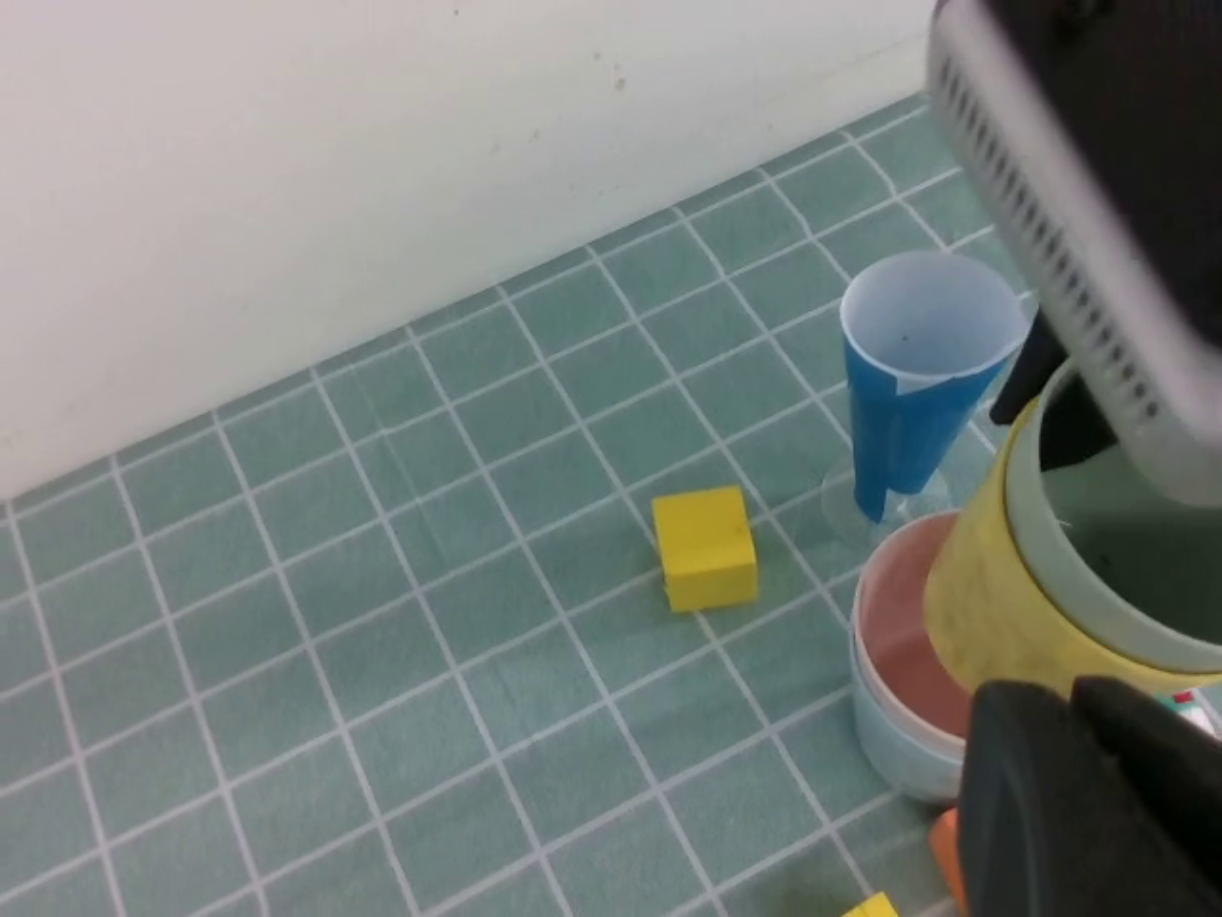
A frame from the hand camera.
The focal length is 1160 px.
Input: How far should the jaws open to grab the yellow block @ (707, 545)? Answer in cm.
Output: 3 cm
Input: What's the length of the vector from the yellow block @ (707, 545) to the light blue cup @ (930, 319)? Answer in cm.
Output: 12 cm
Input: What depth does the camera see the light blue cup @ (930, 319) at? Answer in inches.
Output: 16 in
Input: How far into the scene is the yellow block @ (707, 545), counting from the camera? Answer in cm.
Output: 45 cm
